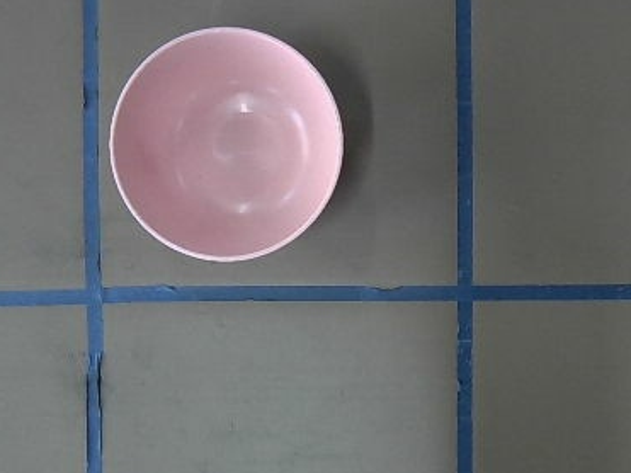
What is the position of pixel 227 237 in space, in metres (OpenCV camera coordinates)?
(-0.053, 0.001, 0.485)

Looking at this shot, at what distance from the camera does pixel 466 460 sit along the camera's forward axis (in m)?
0.498

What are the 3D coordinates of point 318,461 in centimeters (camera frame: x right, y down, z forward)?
(0.2, 14.6, 51.1)

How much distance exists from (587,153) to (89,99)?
324mm

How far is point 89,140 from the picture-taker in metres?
0.530

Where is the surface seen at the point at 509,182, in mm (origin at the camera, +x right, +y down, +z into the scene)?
(124, -34, 493)

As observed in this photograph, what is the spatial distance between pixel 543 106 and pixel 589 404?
0.192 m

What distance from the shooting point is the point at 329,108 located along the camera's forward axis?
45.9 centimetres

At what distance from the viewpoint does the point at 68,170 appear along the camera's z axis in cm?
53.2

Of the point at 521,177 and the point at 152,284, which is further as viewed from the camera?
the point at 152,284

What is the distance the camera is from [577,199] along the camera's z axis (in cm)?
48.7

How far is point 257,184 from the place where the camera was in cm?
50.9

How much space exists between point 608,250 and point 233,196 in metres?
0.241

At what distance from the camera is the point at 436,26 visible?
49.8 centimetres

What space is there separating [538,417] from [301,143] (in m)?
0.231

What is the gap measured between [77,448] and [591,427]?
33.4 cm

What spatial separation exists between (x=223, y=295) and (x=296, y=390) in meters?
0.078

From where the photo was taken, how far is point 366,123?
0.505 metres

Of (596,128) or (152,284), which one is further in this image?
(152,284)

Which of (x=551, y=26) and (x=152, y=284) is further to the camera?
(x=152, y=284)

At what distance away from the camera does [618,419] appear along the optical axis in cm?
48.5
